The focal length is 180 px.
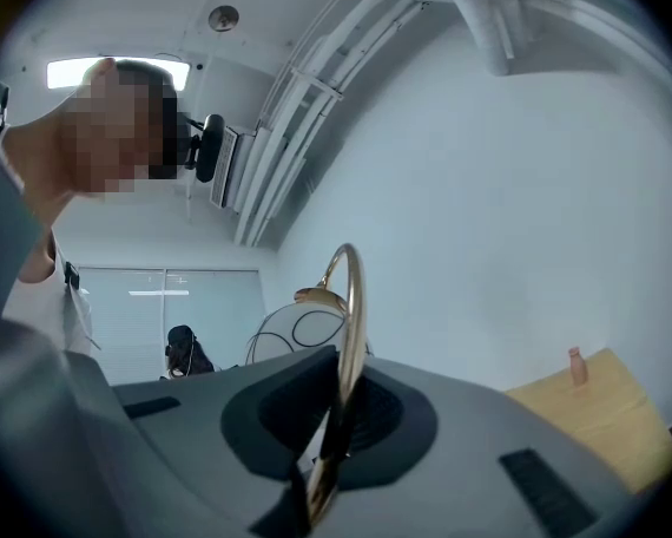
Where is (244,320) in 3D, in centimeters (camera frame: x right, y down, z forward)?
(-98.5, 56.2, 177.7)

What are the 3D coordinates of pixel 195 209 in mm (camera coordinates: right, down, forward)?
(-1806, -742, 1858)

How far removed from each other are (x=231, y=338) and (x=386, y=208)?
187.2 centimetres

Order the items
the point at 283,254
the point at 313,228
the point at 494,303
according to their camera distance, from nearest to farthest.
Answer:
the point at 494,303, the point at 313,228, the point at 283,254

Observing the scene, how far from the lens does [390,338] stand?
1006mm

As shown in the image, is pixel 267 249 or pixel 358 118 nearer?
pixel 358 118

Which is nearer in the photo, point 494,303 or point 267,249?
point 494,303

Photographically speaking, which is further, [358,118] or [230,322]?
[230,322]

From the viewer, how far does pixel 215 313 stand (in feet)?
5.385

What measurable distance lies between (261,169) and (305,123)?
567 millimetres

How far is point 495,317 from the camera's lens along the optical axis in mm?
599

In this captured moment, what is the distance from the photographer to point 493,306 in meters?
0.611

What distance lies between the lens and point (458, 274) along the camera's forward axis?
734 mm

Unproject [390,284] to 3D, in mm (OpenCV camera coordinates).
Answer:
(321, 95, 1018)

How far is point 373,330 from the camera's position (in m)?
1.107

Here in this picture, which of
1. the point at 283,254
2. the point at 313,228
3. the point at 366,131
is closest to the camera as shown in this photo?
the point at 366,131

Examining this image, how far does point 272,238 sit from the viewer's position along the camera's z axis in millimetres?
2325

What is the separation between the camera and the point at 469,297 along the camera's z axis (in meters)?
0.691

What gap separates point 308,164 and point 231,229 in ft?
4.108

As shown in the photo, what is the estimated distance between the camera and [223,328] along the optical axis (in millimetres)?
1631

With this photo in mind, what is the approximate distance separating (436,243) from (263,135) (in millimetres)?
1514

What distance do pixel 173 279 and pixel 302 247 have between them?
4.732 ft

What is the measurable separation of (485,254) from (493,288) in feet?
0.499
